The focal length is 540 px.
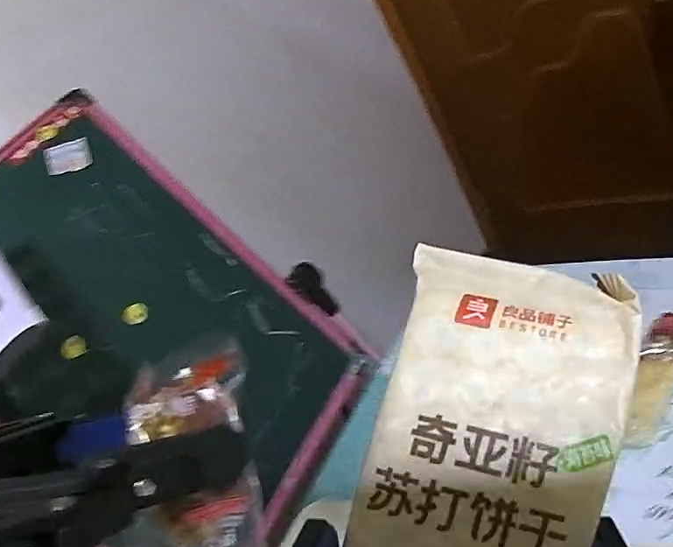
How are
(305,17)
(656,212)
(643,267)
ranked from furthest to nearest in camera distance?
(656,212), (305,17), (643,267)

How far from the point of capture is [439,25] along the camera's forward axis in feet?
4.857

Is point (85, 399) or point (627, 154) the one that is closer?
point (85, 399)

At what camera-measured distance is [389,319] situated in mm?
1465

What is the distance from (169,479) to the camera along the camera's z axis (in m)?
0.141

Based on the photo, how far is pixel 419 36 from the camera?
1.534 meters

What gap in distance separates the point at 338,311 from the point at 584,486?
78.8 centimetres

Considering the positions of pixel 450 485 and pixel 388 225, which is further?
pixel 388 225

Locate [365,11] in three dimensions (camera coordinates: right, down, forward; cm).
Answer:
(4.5, -78.5, 146.9)

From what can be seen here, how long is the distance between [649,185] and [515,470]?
161.7cm

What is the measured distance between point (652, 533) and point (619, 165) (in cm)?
140.5

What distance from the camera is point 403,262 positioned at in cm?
152.2

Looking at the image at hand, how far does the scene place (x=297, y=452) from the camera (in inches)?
30.04

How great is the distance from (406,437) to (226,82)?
3.732 ft

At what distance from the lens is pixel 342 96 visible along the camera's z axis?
4.535 ft

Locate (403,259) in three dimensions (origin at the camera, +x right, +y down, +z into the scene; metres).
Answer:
(0.191, -0.040, 1.531)

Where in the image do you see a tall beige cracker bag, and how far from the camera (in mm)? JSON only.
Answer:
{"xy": [491, 470], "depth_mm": 103}

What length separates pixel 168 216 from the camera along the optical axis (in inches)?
31.41
